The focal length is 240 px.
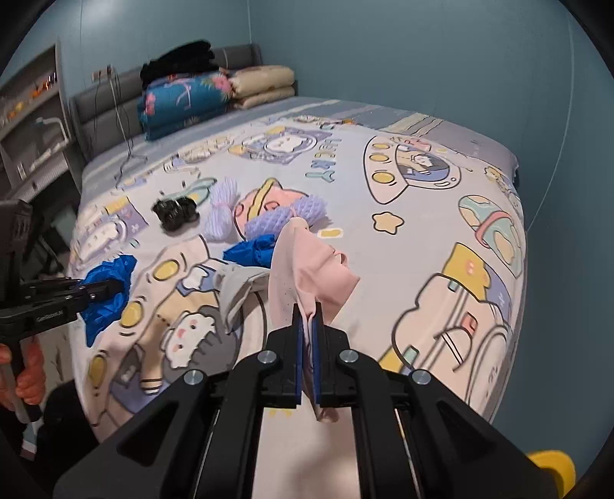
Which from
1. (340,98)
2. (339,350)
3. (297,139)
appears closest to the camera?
(339,350)

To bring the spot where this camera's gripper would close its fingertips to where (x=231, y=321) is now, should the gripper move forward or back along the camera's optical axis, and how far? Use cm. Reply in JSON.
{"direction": "forward", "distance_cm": 9.9}

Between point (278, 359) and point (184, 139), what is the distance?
1.28 metres

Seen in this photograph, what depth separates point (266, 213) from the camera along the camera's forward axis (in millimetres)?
309

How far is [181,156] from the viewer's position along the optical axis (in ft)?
2.21

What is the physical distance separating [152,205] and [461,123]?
156.5 centimetres

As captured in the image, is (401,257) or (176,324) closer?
(176,324)

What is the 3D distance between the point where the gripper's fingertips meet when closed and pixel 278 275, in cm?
3.6

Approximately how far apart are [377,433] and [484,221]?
15.57 inches

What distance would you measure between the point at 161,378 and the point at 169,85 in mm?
1548

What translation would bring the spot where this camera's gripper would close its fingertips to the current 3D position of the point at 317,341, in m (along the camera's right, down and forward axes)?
(0.003, 0.002, -0.036)

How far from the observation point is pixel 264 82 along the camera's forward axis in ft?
4.67

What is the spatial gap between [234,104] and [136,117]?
79.4 cm

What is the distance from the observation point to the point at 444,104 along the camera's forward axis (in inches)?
41.41

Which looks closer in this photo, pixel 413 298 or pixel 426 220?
pixel 413 298

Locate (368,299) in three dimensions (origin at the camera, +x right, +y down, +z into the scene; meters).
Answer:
(0.065, 0.053, 0.240)

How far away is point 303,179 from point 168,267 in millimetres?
307

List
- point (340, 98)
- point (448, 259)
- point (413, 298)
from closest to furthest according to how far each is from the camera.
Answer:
point (413, 298)
point (448, 259)
point (340, 98)

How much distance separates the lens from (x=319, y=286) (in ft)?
0.41

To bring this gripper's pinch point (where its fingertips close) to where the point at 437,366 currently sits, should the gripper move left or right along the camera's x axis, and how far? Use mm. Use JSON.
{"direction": "right", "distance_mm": 118}

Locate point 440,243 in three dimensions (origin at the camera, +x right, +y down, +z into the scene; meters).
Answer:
(0.180, -0.008, 0.282)

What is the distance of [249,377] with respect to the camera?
0.07 metres

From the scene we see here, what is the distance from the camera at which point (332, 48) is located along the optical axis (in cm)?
128.0

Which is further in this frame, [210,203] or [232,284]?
[210,203]

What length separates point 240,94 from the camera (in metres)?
1.36

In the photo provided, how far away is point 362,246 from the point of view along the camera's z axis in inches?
12.01

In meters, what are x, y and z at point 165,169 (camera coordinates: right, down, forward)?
(-0.445, -0.253, 0.618)
